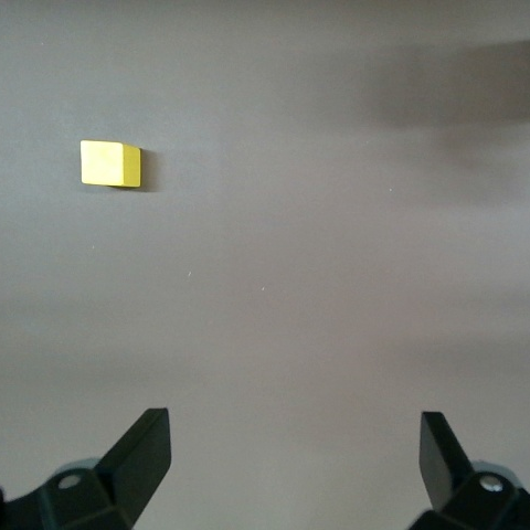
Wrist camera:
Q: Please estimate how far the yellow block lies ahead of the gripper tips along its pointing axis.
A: 34.5 centimetres
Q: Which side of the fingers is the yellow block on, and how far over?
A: 23.6 centimetres left
